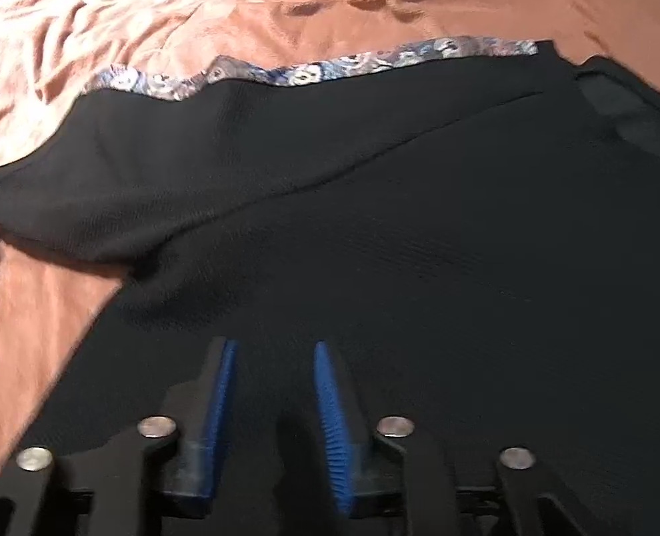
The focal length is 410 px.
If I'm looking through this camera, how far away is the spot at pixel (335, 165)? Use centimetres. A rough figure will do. 23 centimeters
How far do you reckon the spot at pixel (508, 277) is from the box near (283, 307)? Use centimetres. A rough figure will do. not visible
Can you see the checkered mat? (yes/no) no
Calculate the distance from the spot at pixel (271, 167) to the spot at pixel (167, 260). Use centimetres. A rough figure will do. 8 centimeters
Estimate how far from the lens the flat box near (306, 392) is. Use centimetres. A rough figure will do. no flat box in view
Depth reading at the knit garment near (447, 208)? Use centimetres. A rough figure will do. 20 centimeters
